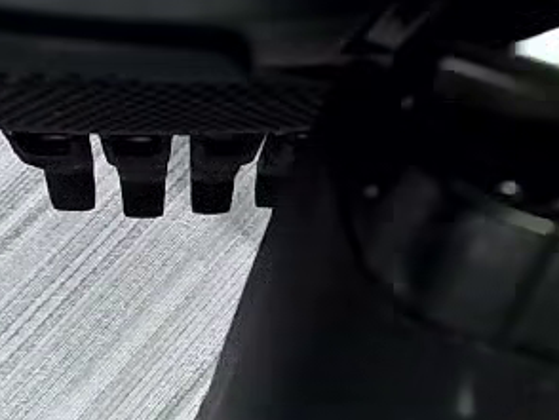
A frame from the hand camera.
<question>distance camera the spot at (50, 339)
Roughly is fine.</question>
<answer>614 mm</answer>
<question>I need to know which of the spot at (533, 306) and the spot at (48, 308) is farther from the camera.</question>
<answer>the spot at (48, 308)</answer>
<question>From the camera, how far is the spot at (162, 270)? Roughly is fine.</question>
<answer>682 mm</answer>
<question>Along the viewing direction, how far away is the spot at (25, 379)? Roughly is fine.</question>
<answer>585 mm</answer>
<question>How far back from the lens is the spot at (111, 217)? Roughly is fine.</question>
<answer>714 mm</answer>
